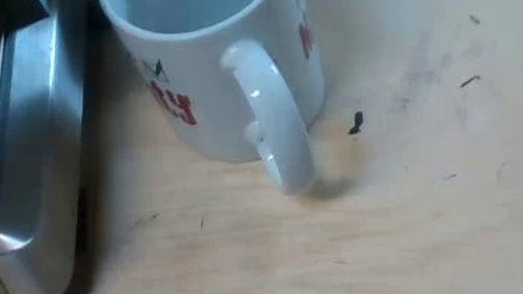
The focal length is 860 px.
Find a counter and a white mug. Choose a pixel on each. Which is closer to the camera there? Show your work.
Counter: pixel (411, 273), depth ~ 36.2 cm
White mug: pixel (200, 6), depth ~ 40.9 cm
Comparison: 36.2 < 40.9
Answer: counter
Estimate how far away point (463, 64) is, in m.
0.408
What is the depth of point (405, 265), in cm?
36.5
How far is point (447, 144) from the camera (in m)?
0.388
